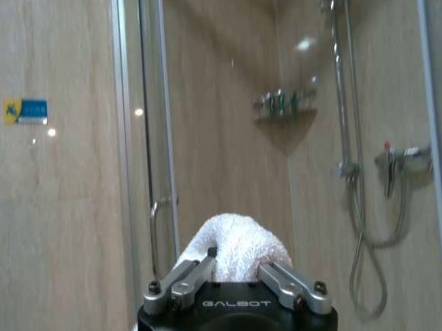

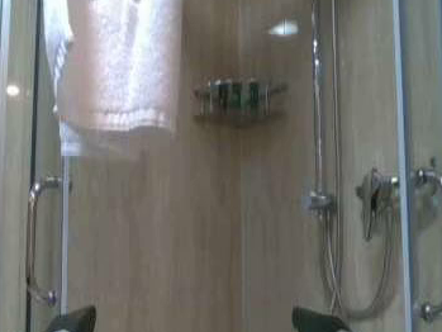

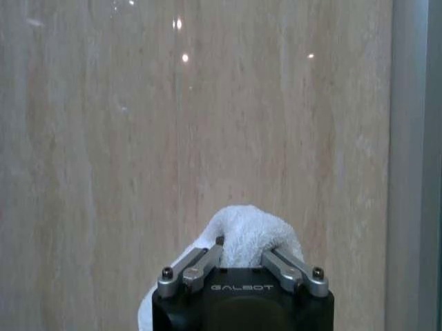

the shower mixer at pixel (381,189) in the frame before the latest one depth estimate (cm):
103.3
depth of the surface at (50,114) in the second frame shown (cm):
69.3
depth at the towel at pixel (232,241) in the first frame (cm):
17.5
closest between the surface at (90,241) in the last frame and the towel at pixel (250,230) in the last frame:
towel at pixel (250,230) in the last frame
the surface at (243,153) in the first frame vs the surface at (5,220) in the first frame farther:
surface at (243,153) in the first frame
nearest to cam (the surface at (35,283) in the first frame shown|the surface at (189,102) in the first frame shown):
surface at (35,283) in the first frame shown
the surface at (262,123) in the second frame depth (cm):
145.6
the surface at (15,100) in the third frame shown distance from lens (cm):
24.6
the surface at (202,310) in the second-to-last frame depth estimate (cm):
136.8
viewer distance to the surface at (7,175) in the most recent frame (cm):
24.8
